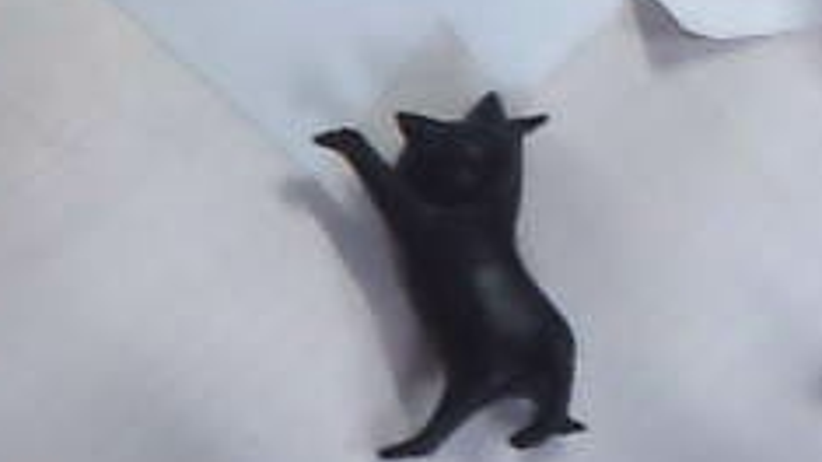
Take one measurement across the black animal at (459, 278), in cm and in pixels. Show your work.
Physical size ≈ 4.5 cm
Edges: (428, 121), (485, 403)
Size in pixels = √((485 − 428)² + (403 − 121)²) = 288 px
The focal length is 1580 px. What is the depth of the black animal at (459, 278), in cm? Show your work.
Depth = focal length × physical size / size in pixels = 1580 × 4.5 / 288 = 24.7 cm
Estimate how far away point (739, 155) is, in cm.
28.3
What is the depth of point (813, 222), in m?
0.286
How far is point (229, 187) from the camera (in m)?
0.245
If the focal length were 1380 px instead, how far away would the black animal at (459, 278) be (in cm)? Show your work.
Depth = focal length × physical size / size in pixels = 1380 × 4.5 / 288 = 21.6 cm
